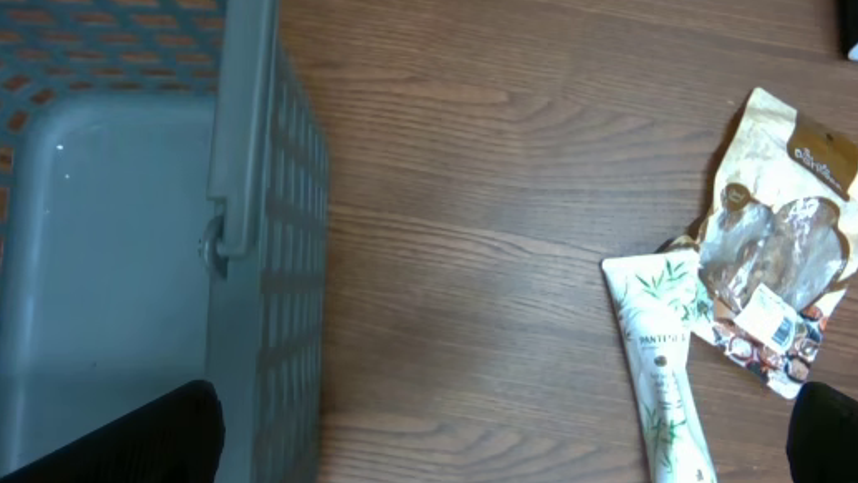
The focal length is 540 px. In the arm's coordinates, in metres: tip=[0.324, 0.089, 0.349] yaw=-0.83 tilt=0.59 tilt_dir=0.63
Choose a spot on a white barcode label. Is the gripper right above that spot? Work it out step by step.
White barcode label: at (765, 317)
Spot straight below the gripper: (463, 317)
Error right in the picture ≈ 0.245 m
Error up in the picture ≈ 0.001 m
Picture right, in the arm's axes = (cos(yaw), sin(yaw)) = (cos(-0.83), sin(-0.83)) = (0.675, -0.738)
Picture up, in the arm's axes = (-sin(yaw), cos(yaw)) = (0.738, 0.675)
Move = error right × picture right + error up × picture up = 0.245 × (0.675, -0.738) + 0.001 × (0.738, 0.675) = (0.166, -0.180) m
New position = tip + move = (0.324, 0.089) + (0.166, -0.180) = (0.490, -0.091) m
Length of the move = √(0.166² + (-0.180)²) = 0.245 m
Lined up (within 0.02 m)? 0.245 ≥ 0.02, so no
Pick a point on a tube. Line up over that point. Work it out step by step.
Tube: at (663, 302)
Spot straight below the gripper: (463, 317)
Error right in the picture ≈ 0.159 m
Error up in the picture ≈ 0.013 m
Picture right, in the arm's axes = (cos(yaw), sin(yaw)) = (cos(-0.83), sin(-0.83)) = (0.675, -0.738)
Picture up, in the arm's axes = (-sin(yaw), cos(yaw)) = (0.738, 0.675)
Move = error right × picture right + error up × picture up = 0.159 × (0.675, -0.738) + 0.013 × (0.738, 0.675) = (0.117, -0.109) m
New position = tip + move = (0.324, 0.089) + (0.117, -0.109) = (0.441, -0.020) m
Length of the move = √(0.117² + (-0.109)²) = 0.160 m
Lined up to begin with (within 0.02 m)? 0.160 ≥ 0.02, so no
